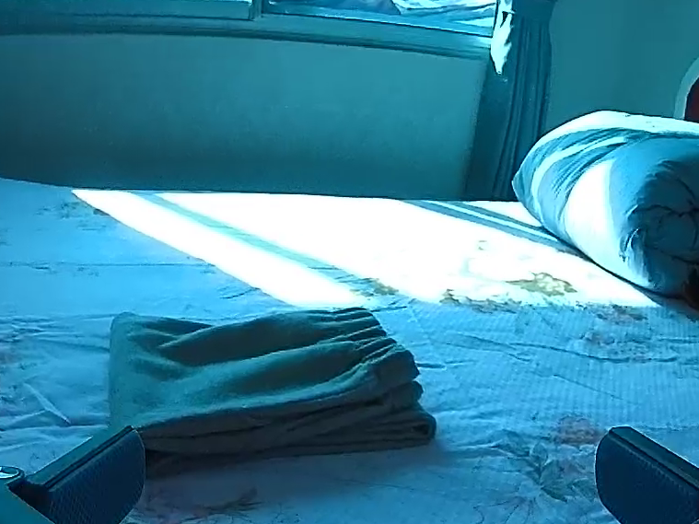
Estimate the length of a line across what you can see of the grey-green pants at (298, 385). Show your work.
Actual size ≈ 29.5 cm
Edge pixels: (107, 390), (418, 383)
Apparent size = √((418 - 107)² + (390 - 383)²) = 311 px
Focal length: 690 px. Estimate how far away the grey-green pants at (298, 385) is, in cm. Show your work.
Distance = focal length · actual size / apparent size = 690 · 29.5 / 311 = 65.5 cm
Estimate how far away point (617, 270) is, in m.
1.172
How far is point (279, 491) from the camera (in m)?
0.526
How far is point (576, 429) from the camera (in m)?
0.668
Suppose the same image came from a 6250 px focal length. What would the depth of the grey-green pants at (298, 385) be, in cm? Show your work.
Distance = focal length · actual size / apparent size = 6250 · 29.5 / 311 = 592.8 cm
